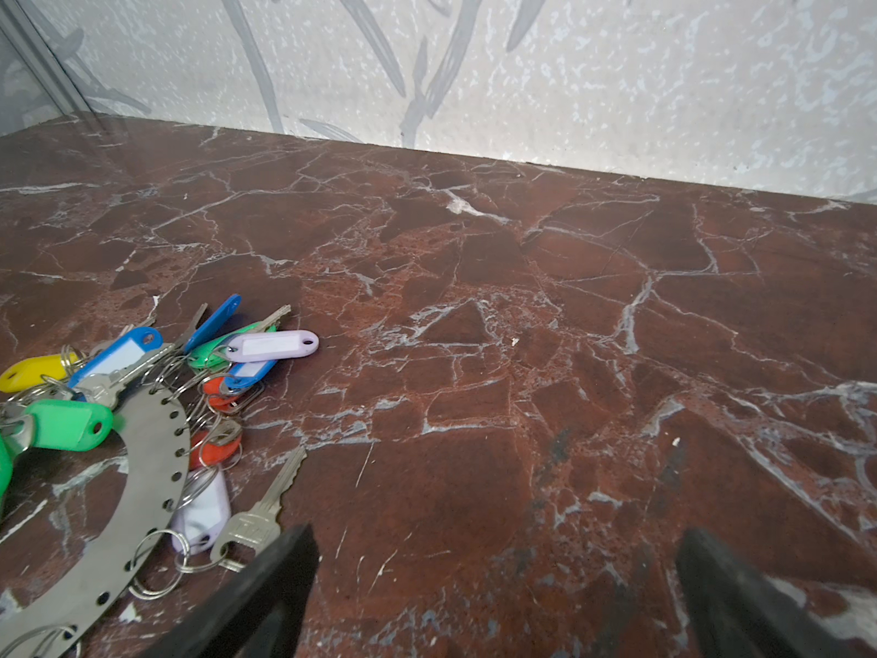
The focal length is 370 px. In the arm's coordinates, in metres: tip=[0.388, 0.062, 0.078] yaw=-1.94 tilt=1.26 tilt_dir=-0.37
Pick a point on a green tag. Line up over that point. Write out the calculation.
Green tag: pixel (72, 426)
Where the gripper would land: (492, 609)
Gap right in the picture ~ -0.212 m
Gap up in the picture ~ 0.074 m
Picture right, in the arm's axes = (cos(yaw), sin(yaw)) = (cos(-1.94), sin(-1.94)) = (-0.361, -0.933)
Picture up, in the arm's axes = (-sin(yaw), cos(yaw)) = (0.933, -0.361)
Move = gap right * picture right + gap up * picture up = -0.212 * (-0.361, -0.933) + 0.074 * (0.933, -0.361) = (0.146, 0.171) m
New position = tip + move = (0.388, 0.062) + (0.146, 0.171) = (0.534, 0.233) m
Length of the move = sqrt(0.146**2 + 0.171**2) = 0.225 m
Already lined up (within 0.02 m)? 0.225 >= 0.02, so no
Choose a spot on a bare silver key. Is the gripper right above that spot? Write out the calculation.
Bare silver key: pixel (251, 528)
Where the gripper would land: (492, 609)
Gap right in the picture ~ -0.107 m
Gap up in the picture ~ 0.029 m
Picture right, in the arm's axes = (cos(yaw), sin(yaw)) = (cos(-1.94), sin(-1.94)) = (-0.361, -0.933)
Picture up, in the arm's axes = (-sin(yaw), cos(yaw)) = (0.933, -0.361)
Move = gap right * picture right + gap up * picture up = -0.107 * (-0.361, -0.933) + 0.029 * (0.933, -0.361) = (0.066, 0.089) m
New position = tip + move = (0.388, 0.062) + (0.066, 0.089) = (0.454, 0.151) m
Length of the move = sqrt(0.066**2 + 0.089**2) = 0.111 m
Lined up (within 0.02 m)? 0.111 >= 0.02, so no
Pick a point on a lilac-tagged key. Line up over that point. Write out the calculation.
Lilac-tagged key: pixel (277, 346)
Where the gripper would land: (492, 609)
Gap right in the picture ~ -0.127 m
Gap up in the picture ~ 0.123 m
Picture right, in the arm's axes = (cos(yaw), sin(yaw)) = (cos(-1.94), sin(-1.94)) = (-0.361, -0.933)
Picture up, in the arm's axes = (-sin(yaw), cos(yaw)) = (0.933, -0.361)
Move = gap right * picture right + gap up * picture up = -0.127 * (-0.361, -0.933) + 0.123 * (0.933, -0.361) = (0.161, 0.074) m
New position = tip + move = (0.388, 0.062) + (0.161, 0.074) = (0.549, 0.136) m
Length of the move = sqrt(0.161**2 + 0.074**2) = 0.177 m
Already lined up (within 0.02 m)? 0.177 >= 0.02, so no
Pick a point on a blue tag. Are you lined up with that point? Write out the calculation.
Blue tag: pixel (204, 334)
Where the gripper would land: (492, 609)
Gap right in the picture ~ -0.179 m
Gap up in the picture ~ 0.135 m
Picture right, in the arm's axes = (cos(yaw), sin(yaw)) = (cos(-1.94), sin(-1.94)) = (-0.361, -0.933)
Picture up, in the arm's axes = (-sin(yaw), cos(yaw)) = (0.933, -0.361)
Move = gap right * picture right + gap up * picture up = -0.179 * (-0.361, -0.933) + 0.135 * (0.933, -0.361) = (0.191, 0.118) m
New position = tip + move = (0.388, 0.062) + (0.191, 0.118) = (0.579, 0.180) m
Length of the move = sqrt(0.191**2 + 0.118**2) = 0.225 m
Lined up (within 0.02 m)? 0.225 >= 0.02, so no
